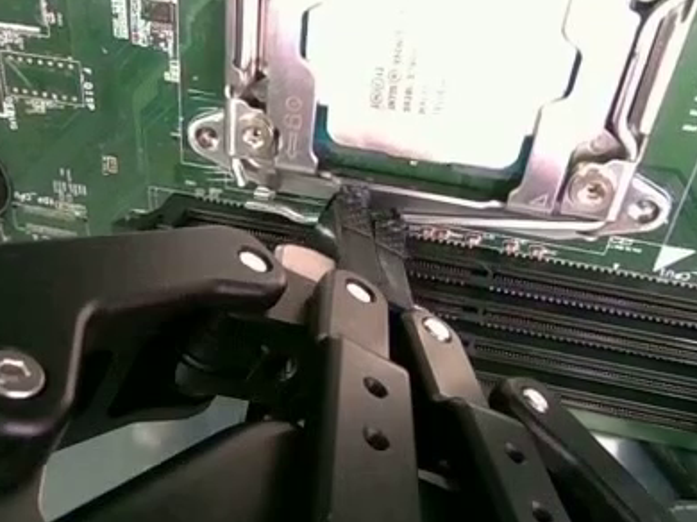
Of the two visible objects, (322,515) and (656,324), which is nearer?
(322,515)

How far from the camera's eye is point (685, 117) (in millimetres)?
139

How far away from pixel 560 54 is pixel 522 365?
0.076m

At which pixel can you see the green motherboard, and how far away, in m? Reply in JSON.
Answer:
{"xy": [56, 25], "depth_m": 0.152}

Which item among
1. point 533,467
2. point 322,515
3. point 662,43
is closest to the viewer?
point 322,515

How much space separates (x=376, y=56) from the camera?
135 mm

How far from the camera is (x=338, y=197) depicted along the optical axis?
0.151 metres

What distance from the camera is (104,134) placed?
16.4cm

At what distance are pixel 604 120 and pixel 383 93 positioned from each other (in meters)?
0.042

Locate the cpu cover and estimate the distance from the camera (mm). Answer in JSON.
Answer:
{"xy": [626, 63], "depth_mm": 130}

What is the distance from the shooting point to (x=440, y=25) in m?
0.130

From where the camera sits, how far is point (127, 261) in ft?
0.309

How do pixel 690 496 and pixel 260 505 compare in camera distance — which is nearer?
pixel 260 505

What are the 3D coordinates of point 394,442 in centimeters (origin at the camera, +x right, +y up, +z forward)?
(0.5, -2.2, 8.4)

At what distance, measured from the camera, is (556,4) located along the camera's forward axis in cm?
12.6

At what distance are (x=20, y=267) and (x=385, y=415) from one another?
48 mm

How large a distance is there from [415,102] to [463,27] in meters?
0.016

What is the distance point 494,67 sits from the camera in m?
0.133

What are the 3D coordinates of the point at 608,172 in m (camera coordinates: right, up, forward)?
(0.050, 0.017, 0.142)
